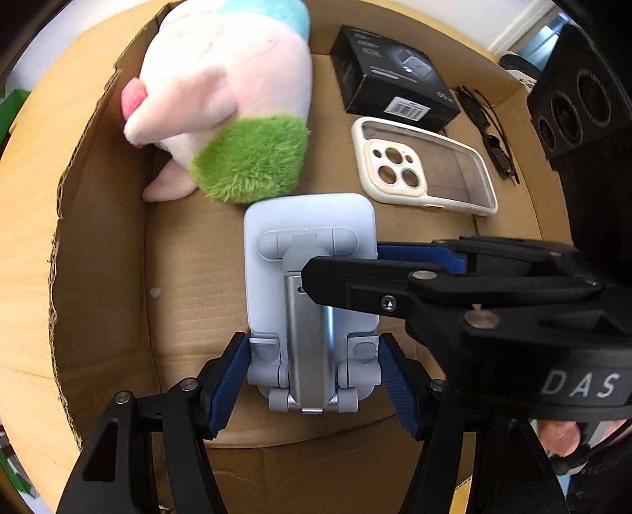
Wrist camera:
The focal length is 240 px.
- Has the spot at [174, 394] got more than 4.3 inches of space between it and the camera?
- no
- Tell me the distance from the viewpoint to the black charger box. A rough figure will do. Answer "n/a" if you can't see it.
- Looks like 6 inches.
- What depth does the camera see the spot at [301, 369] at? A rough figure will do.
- Roughly 4 inches.
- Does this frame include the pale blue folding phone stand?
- yes
